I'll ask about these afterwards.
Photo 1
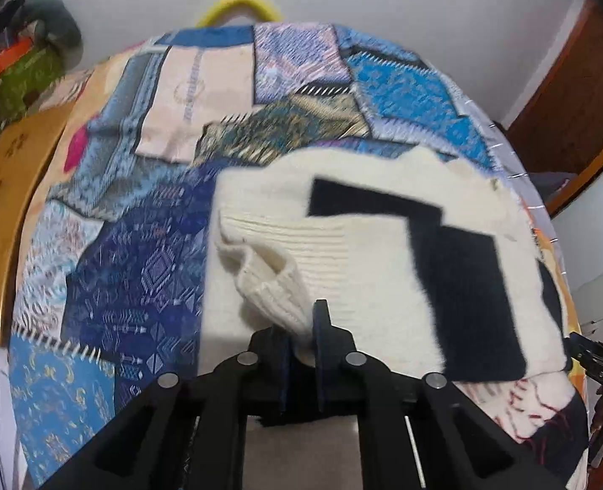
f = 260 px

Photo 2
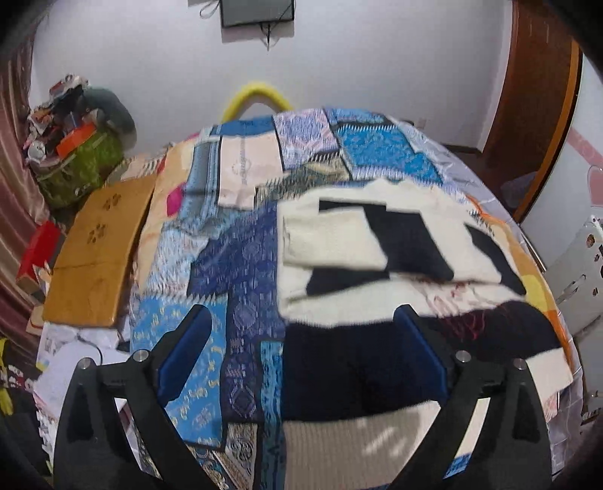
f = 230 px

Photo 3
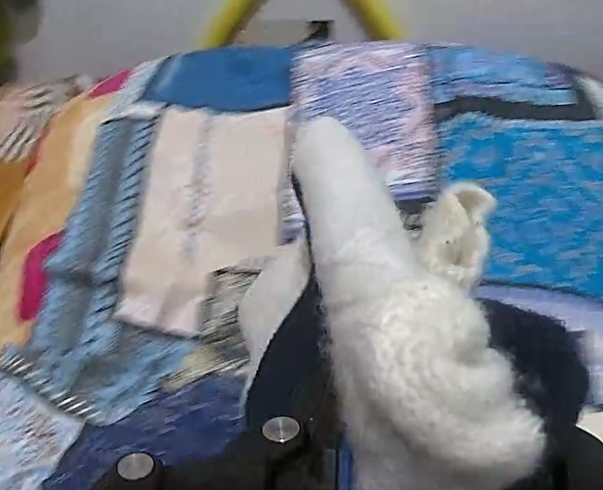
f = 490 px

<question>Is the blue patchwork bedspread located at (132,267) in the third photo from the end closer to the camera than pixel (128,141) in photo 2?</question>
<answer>Yes</answer>
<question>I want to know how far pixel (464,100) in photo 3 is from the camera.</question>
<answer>About 538 mm</answer>
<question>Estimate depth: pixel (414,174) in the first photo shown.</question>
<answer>About 206 mm</answer>
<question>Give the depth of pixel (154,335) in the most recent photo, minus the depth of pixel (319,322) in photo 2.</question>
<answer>218 mm</answer>
